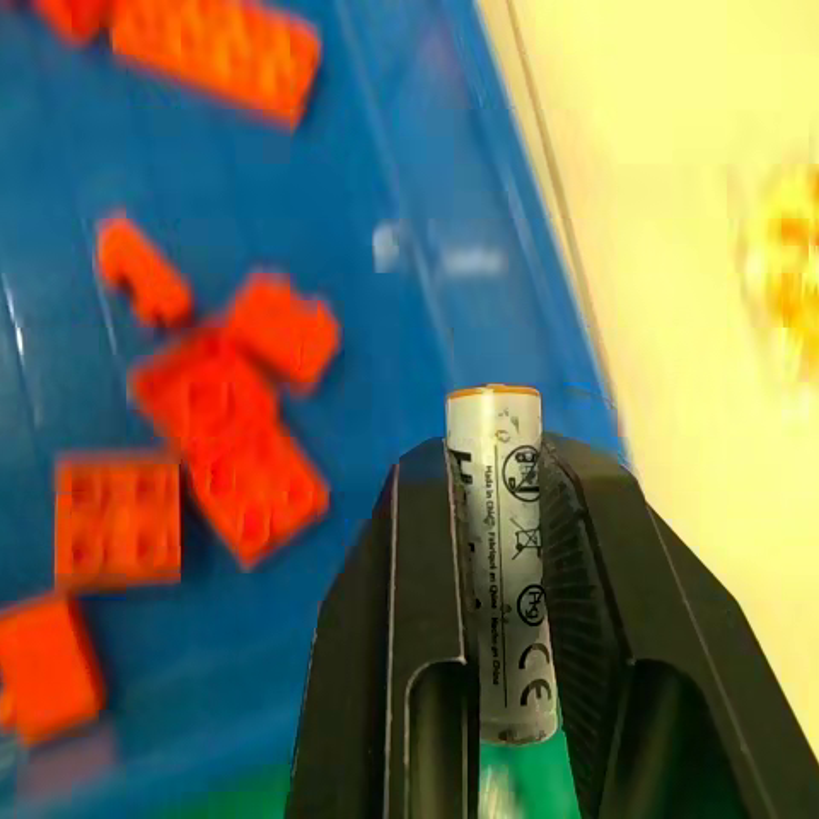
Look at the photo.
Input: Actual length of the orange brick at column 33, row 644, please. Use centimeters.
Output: 3.2 centimetres
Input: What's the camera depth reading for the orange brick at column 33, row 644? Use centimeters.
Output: 16.1 centimetres
